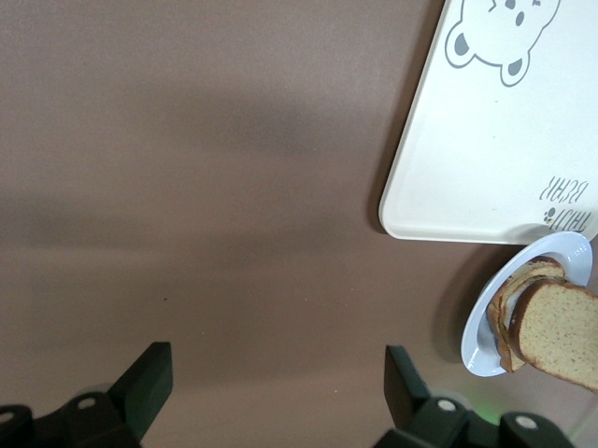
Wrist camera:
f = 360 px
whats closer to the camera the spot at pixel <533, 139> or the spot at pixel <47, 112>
the spot at pixel <47, 112>
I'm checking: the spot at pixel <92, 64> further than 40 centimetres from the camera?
no
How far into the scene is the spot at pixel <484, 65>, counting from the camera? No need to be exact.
31 centimetres
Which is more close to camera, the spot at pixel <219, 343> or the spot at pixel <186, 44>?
the spot at pixel <186, 44>
